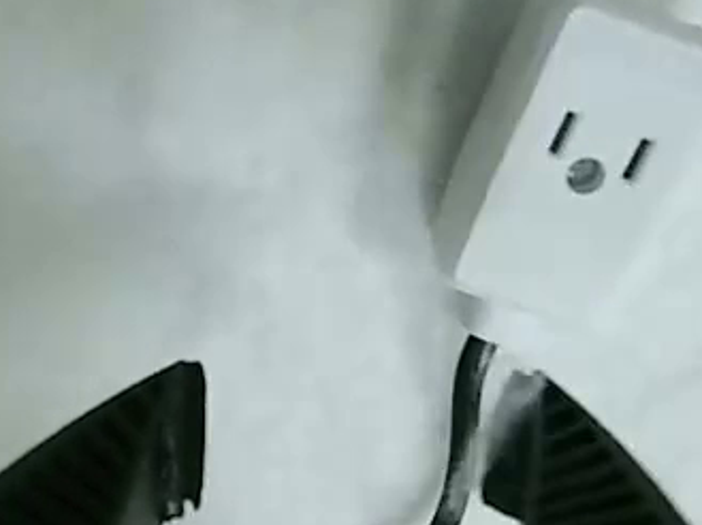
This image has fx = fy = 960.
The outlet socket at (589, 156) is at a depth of 15.3 centimetres.
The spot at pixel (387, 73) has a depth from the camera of 16.4 centimetres.
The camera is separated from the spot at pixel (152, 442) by 11.7 centimetres.
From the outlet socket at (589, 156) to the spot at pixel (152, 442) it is 8.1 centimetres.
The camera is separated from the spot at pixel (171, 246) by 16.8 centimetres.
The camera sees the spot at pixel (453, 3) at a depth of 16.2 centimetres.
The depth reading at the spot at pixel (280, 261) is 17.1 centimetres.
